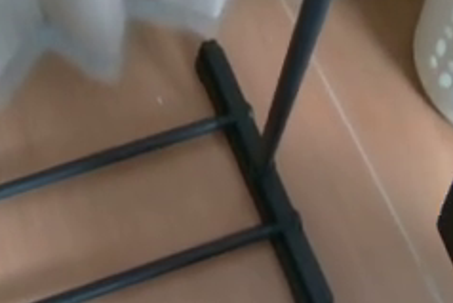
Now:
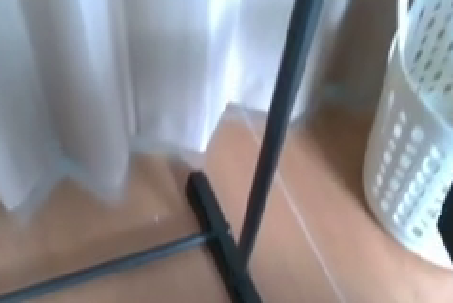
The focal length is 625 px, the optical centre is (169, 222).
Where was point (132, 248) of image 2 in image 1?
[131, 136]
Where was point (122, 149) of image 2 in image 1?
[117, 15]
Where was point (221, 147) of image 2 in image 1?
[239, 12]
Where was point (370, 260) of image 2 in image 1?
[421, 149]
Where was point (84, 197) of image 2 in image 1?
[72, 74]
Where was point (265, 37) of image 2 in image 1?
out of view
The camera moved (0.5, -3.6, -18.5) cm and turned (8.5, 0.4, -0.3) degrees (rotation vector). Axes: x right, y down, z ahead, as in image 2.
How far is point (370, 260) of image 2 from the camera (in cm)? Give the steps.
In image 1: (421, 149)
Lens distortion: small
Without the rotation = (421, 149) rotated by (-8.5, -0.4, 0.3) degrees = (415, 243)
Shift in x = 415 - 370 = 45 px
Pixels from centre = 415 - 169 = 246 px
Depth = (focal length * move right - pixels from centre * move ahead) / shift = (625 * 0.5 - 246 * (-18.5)) / 45 = (312.5 - (-4551)) / 45 = 4863.5 / 45 = 108.1 cm
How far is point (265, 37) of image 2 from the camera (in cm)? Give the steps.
In image 1: out of view, so can't triangulate
Depth ≈ 102.2 cm
